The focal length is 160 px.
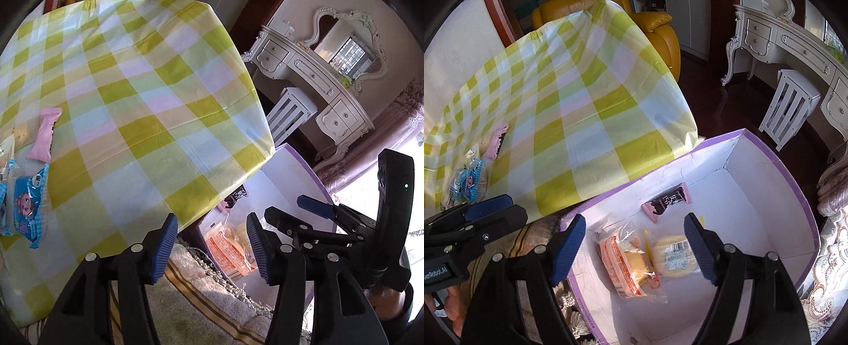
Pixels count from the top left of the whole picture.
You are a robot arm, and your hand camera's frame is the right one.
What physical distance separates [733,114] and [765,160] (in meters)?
1.009

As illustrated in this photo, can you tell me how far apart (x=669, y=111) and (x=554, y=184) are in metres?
0.165

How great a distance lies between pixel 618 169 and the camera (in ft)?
0.563

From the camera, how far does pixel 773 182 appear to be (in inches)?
7.46

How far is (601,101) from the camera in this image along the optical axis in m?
0.231

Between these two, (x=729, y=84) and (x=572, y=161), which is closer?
(x=572, y=161)

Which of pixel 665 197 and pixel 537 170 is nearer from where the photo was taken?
pixel 537 170

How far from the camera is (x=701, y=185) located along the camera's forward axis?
288 millimetres

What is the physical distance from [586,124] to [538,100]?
0.600 ft

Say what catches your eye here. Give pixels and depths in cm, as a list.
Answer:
- box (769, 164): 18.9 cm

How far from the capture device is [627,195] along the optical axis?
0.709ft

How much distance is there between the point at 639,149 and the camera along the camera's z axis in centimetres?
17.9

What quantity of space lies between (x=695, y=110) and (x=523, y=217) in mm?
1160

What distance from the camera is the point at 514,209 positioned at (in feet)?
0.301

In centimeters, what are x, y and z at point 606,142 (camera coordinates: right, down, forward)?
(-3.4, -3.9, 19.1)

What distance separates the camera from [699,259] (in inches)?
3.19

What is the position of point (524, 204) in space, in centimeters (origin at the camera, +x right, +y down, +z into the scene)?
(-14.0, 3.7, 16.9)

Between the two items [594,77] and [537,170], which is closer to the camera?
[537,170]
